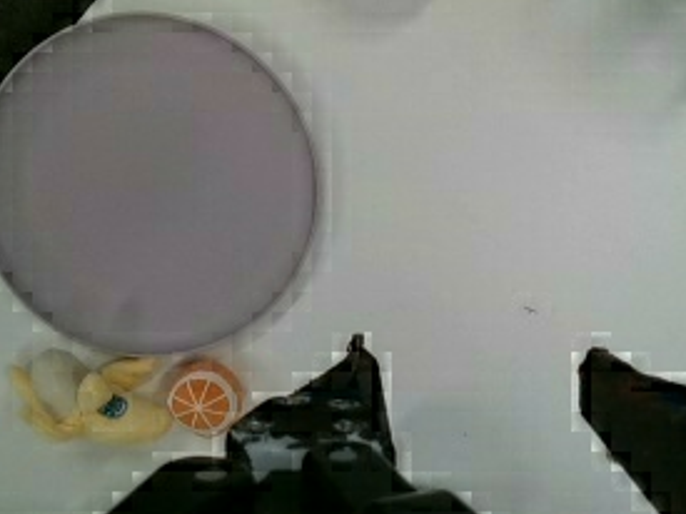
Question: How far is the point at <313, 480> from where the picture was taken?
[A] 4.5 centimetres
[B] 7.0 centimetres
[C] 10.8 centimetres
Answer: C

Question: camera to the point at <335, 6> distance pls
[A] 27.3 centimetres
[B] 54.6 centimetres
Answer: B

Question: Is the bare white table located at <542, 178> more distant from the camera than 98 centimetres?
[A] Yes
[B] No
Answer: B

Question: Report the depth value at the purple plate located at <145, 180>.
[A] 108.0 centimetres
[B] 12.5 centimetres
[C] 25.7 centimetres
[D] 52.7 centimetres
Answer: D

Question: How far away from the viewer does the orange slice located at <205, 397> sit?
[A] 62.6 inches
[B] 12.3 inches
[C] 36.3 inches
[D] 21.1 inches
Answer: D

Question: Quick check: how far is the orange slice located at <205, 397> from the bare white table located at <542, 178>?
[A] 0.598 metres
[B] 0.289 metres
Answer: B

